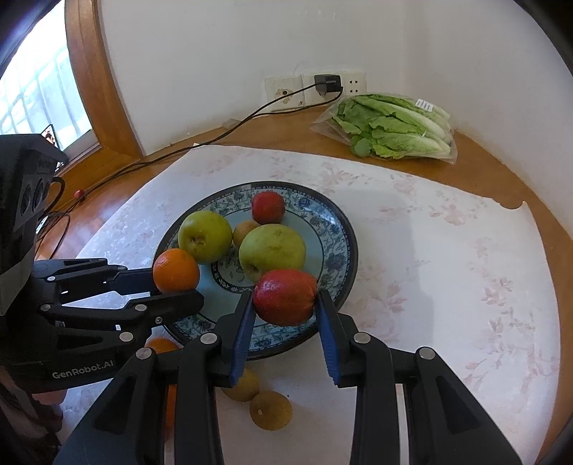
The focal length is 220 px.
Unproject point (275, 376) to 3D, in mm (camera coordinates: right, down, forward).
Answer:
(-8, 87, 123)

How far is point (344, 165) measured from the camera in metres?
0.276

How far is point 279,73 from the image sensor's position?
40.3 centimetres

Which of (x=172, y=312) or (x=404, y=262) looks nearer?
(x=172, y=312)

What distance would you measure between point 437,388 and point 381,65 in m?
0.676

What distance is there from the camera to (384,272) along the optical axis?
0.163 metres

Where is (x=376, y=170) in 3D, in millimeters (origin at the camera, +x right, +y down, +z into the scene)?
(116, -92, 259)

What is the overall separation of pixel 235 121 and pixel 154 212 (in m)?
0.312

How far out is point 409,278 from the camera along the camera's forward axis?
15.6 cm

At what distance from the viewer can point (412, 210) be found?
0.670 feet

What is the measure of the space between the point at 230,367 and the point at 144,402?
34mm

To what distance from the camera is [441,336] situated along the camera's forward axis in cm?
12.0

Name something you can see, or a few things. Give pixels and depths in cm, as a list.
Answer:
- small red fruit [268,206]: 18.7 cm
- bench [448,286]: 14.3 cm
- red apple [285,296]: 10.5 cm

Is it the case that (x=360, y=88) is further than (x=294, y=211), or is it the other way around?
(x=360, y=88)

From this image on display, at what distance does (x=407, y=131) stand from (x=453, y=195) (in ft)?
0.375

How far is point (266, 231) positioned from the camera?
14.4 cm

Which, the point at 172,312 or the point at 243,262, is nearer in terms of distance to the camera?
the point at 172,312

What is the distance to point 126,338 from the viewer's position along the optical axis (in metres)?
0.073
